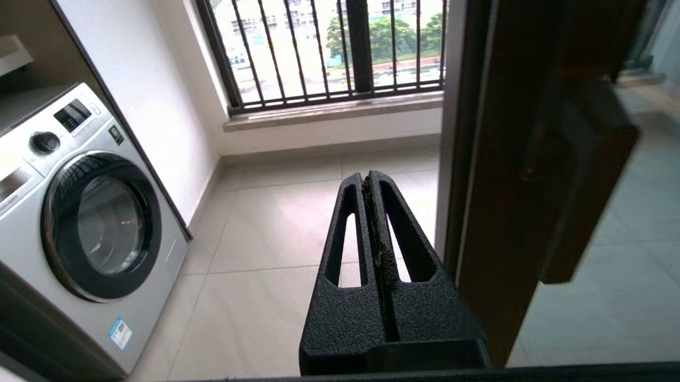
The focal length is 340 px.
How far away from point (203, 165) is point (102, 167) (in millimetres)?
818

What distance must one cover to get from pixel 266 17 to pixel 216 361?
1.60 m

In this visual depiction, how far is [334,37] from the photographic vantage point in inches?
71.10

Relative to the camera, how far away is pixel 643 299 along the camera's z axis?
50.19 inches

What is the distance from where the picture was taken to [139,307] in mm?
1270

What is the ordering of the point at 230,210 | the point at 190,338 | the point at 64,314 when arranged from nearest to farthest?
the point at 64,314, the point at 190,338, the point at 230,210

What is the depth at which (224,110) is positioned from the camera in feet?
6.44

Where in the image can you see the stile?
(504, 175)

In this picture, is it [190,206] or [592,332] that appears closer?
[592,332]

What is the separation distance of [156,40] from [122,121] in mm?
525

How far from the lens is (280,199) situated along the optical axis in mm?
1855

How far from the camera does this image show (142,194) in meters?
1.30

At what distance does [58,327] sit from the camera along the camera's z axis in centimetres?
98.1

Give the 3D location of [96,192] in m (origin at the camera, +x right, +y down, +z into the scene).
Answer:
(-0.806, -0.011, 1.112)

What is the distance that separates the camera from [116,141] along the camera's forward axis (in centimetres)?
120.8

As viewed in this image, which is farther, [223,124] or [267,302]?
[223,124]

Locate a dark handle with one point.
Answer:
(584,169)

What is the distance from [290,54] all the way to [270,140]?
1.658ft

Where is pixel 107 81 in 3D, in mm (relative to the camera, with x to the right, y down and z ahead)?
(-874, -426, 1257)
